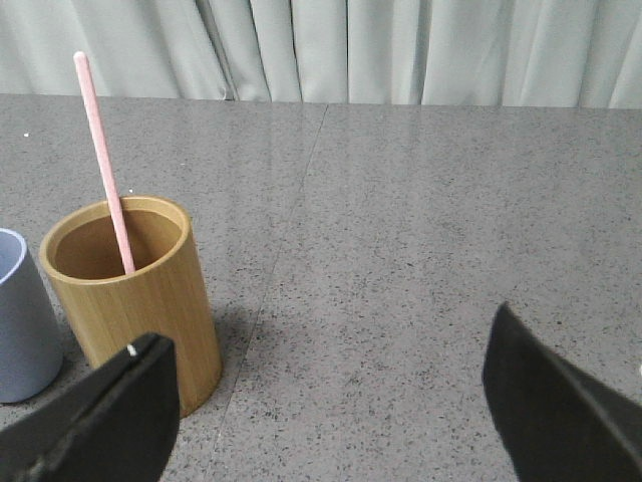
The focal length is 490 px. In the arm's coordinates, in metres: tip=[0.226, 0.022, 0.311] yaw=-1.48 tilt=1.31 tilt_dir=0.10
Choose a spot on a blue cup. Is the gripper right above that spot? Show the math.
Blue cup: pixel (30, 338)
Going straight down, the gripper lands: below the image
Error right in the image ~ -0.204 m
Error up in the image ~ 0.147 m
Image right, in the arm's axes = (cos(yaw), sin(yaw)) = (cos(-1.48), sin(-1.48)) = (0.091, -0.996)
Image up, in the arm's axes = (-sin(yaw), cos(yaw)) = (0.996, 0.091)
Move = error right * image right + error up * image up = -0.204 * (0.091, -0.996) + 0.147 * (0.996, 0.091) = (0.128, 0.217) m
New position = tip + move = (0.226, 0.022) + (0.128, 0.217) = (0.354, 0.239) m
Length of the move = sqrt(0.128**2 + 0.217**2) = 0.252 m
Lined up (within 0.02 m)? 0.252 >= 0.02, so no
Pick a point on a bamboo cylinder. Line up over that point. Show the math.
Bamboo cylinder: pixel (112, 306)
Going straight down, the gripper lands: below the image
Error right in the image ~ -0.118 m
Error up in the image ~ 0.113 m
Image right, in the arm's axes = (cos(yaw), sin(yaw)) = (cos(-1.48), sin(-1.48)) = (0.091, -0.996)
Image up, in the arm's axes = (-sin(yaw), cos(yaw)) = (0.996, 0.091)
Move = error right * image right + error up * image up = -0.118 * (0.091, -0.996) + 0.113 * (0.996, 0.091) = (0.102, 0.128) m
New position = tip + move = (0.226, 0.022) + (0.102, 0.128) = (0.328, 0.150) m
Length of the move = sqrt(0.102**2 + 0.128**2) = 0.164 m
Already lined up (within 0.02 m)? 0.164 >= 0.02, so no
